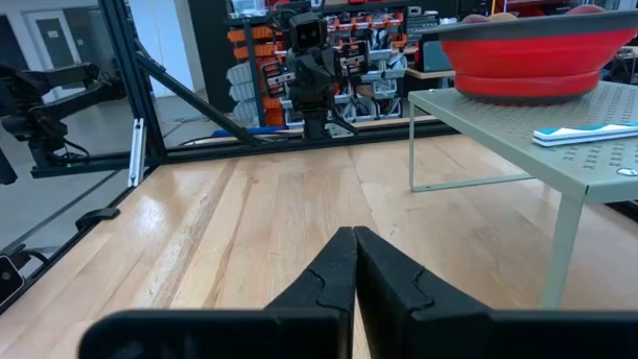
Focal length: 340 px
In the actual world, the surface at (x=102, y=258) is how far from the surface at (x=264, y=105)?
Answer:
roughly 2629 millimeters
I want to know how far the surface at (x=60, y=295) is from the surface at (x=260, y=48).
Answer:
roughly 2634 millimeters
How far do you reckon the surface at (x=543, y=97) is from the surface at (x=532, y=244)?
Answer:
roughly 164 millimeters
